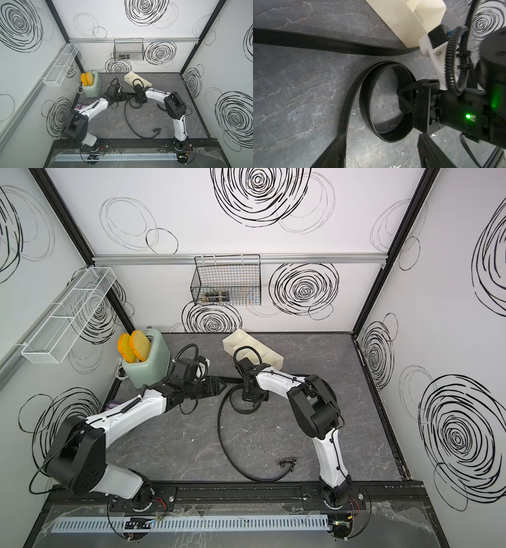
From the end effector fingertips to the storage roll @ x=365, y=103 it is 10.9 cm.
